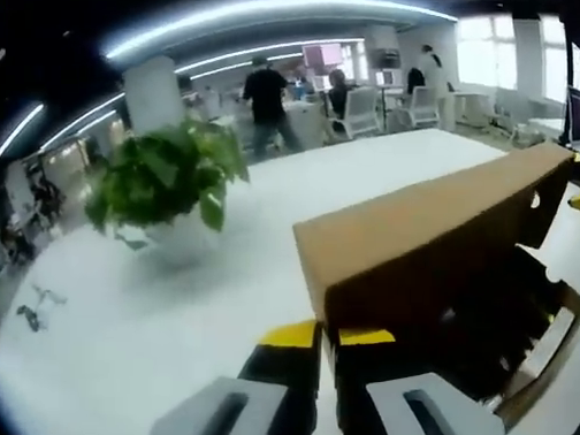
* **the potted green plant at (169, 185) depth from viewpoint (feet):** 1.1
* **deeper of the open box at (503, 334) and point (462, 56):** point (462, 56)
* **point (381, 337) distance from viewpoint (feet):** 0.3
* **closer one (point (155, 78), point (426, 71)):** point (426, 71)
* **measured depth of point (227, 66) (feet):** 15.1
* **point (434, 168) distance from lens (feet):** 2.2
